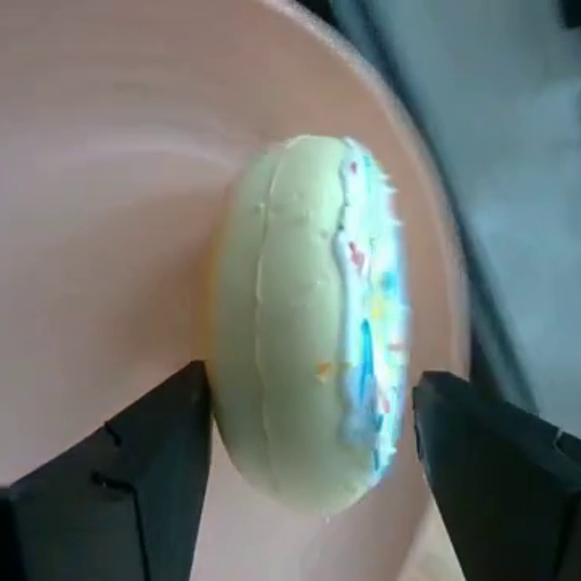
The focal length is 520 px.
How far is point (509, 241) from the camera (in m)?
1.962
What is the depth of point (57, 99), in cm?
11.0
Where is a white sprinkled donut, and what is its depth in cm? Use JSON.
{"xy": [307, 338], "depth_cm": 9.0}
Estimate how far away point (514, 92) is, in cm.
188.4
